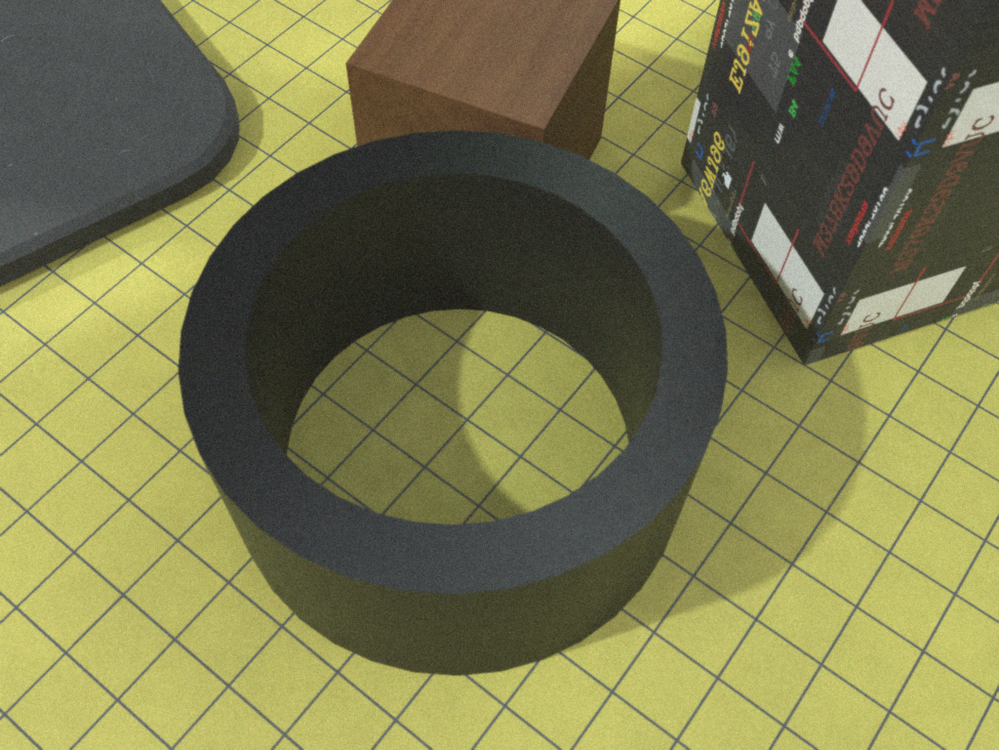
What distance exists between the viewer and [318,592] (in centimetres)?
18.1

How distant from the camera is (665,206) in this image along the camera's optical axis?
26.9cm

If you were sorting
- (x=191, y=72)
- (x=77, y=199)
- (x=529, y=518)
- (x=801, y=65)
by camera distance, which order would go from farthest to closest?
(x=191, y=72), (x=77, y=199), (x=801, y=65), (x=529, y=518)

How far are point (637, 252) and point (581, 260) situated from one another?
0.065 ft

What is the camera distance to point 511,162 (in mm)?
212

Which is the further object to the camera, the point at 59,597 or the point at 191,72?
the point at 191,72

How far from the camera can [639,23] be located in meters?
0.305

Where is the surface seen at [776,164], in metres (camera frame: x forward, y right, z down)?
(0.229, 0.061, -0.046)

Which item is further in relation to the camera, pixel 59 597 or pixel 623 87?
pixel 623 87

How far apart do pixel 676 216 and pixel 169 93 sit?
13.6cm

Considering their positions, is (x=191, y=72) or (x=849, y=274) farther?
(x=191, y=72)

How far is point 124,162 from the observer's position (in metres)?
0.260

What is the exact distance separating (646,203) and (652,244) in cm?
1.0

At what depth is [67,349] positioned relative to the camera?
0.799 ft

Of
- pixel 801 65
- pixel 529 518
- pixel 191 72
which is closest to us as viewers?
pixel 529 518

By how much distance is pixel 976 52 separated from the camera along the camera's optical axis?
0.165 metres

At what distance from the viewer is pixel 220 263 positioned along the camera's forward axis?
198 mm

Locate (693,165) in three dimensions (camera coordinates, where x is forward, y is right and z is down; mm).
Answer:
(269, 50, -54)

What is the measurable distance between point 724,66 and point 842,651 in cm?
13.0

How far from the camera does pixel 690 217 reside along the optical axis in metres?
0.267

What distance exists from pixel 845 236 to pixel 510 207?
0.068 m

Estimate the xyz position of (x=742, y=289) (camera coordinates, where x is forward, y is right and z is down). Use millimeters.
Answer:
(256, 60, -21)

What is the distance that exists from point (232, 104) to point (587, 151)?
9.4cm
